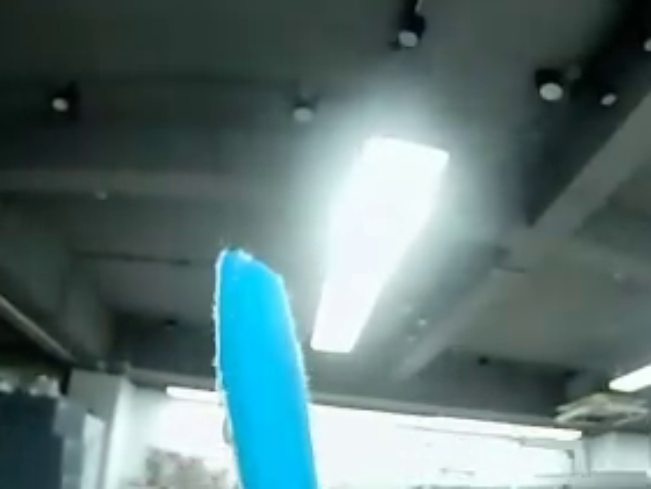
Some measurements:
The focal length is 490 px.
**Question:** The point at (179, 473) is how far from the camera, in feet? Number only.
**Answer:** 13.5

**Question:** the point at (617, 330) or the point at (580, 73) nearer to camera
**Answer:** point at (580, 73)

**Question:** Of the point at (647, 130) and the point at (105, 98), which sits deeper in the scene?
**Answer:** point at (105, 98)

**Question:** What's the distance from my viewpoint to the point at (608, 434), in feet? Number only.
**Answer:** 14.9

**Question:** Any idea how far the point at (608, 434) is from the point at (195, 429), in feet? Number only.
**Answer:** 14.7

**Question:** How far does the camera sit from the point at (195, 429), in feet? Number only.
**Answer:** 14.3

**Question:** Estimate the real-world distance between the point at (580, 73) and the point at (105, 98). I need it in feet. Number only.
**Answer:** 7.2

